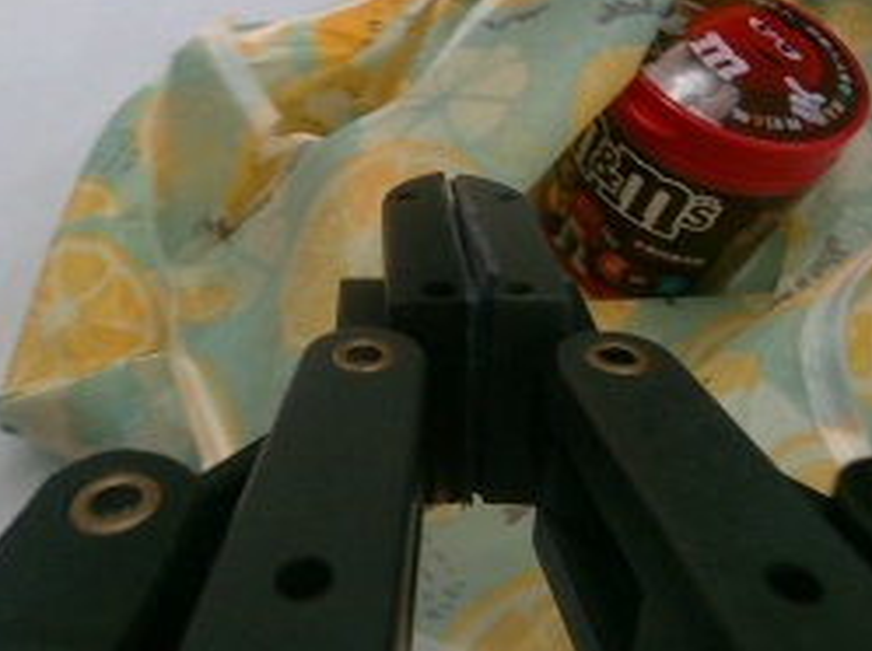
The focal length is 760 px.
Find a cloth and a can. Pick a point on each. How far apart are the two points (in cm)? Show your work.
Cloth: pixel (180, 190), depth ≈ 19.6 cm
Can: pixel (702, 138), depth ≈ 17.3 cm
Difference in the image plane ≈ 12.6 cm
Depth difference = 19.6 − 17.3 = 2.3 cm
Straight-line distance = √(difference in the image plane² + depth difference²) = √(12.6² + 2.3²) = 12.8 cm
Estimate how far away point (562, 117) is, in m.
0.163
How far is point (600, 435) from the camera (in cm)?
6.3
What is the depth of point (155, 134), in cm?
20.7
